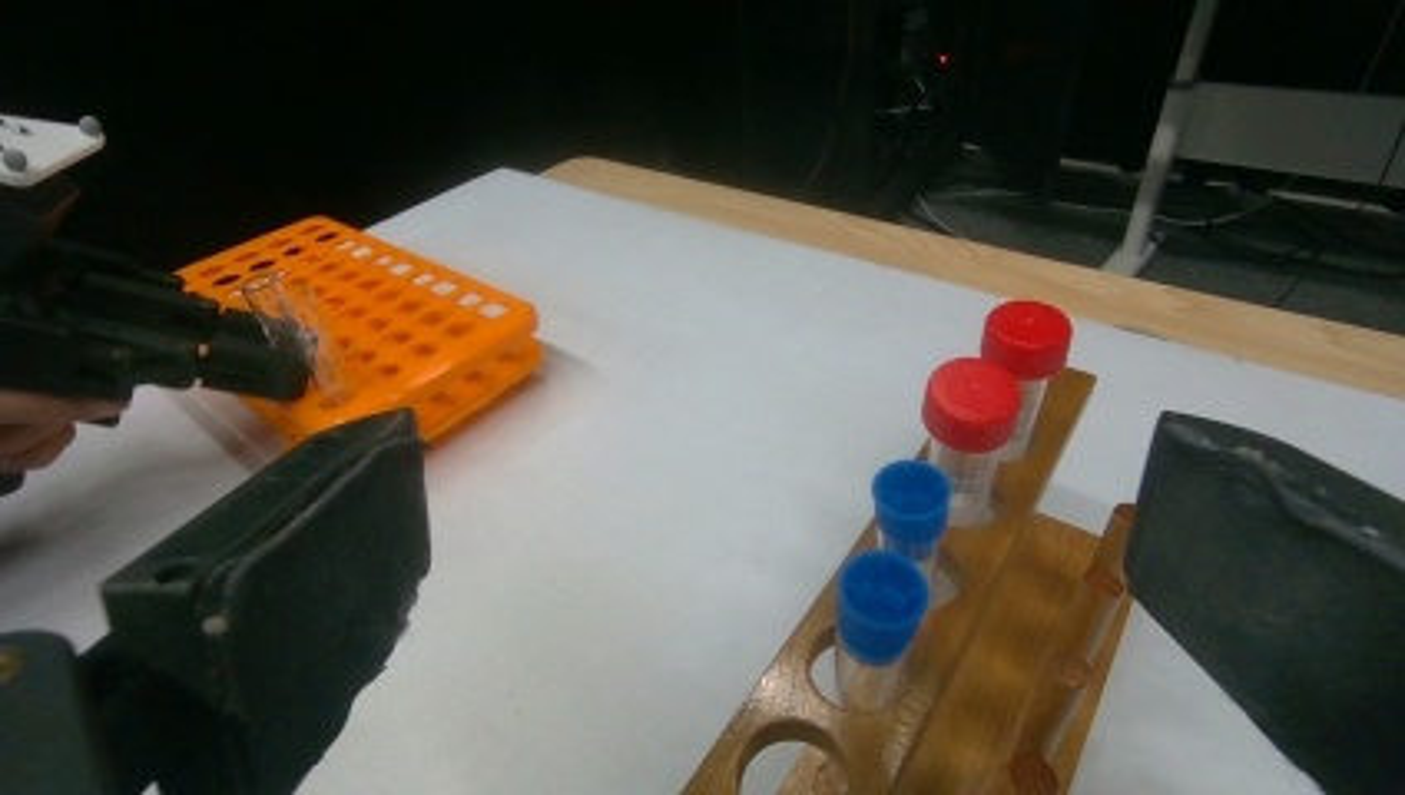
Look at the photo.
would the blue cap @ [886, 597] be more than 0.033 m across
Yes or no?
No
Of the blue cap @ [886, 597] and the orange rack @ [432, 332], which one is farther from the camera?
It's the orange rack.
How far is it from the orange rack @ [432, 332] over to the blue cap @ [886, 597]?
About 0.30 m apart.
